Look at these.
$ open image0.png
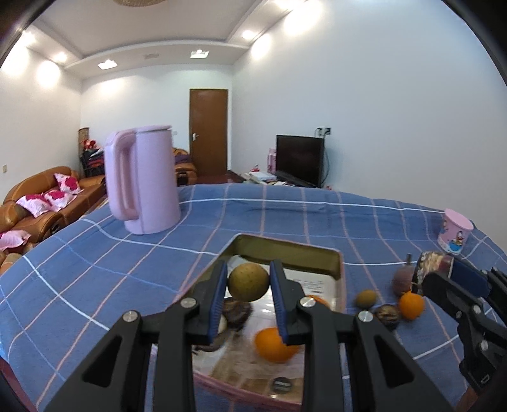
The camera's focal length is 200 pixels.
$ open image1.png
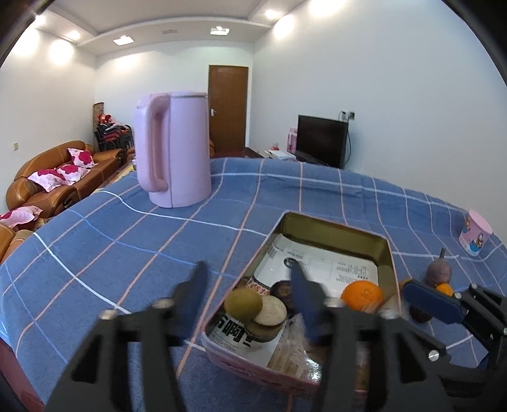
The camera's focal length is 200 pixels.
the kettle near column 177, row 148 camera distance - 30.1 cm.
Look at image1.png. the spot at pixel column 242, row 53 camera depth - 316.2 cm.
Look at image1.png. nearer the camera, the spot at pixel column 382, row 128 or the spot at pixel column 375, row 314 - The spot at pixel column 375, row 314.
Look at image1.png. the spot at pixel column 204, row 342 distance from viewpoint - 10.2 cm.
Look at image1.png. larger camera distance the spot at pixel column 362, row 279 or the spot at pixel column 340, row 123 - The spot at pixel column 340, row 123.
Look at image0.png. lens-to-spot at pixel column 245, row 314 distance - 16.5 cm.
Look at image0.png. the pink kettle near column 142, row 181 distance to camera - 32.0 cm.
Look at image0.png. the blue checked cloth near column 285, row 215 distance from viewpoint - 40.7 cm.
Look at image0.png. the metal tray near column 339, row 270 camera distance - 21.1 cm.
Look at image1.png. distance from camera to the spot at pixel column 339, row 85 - 138.9 cm.
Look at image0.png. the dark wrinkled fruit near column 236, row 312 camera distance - 16.7 cm.
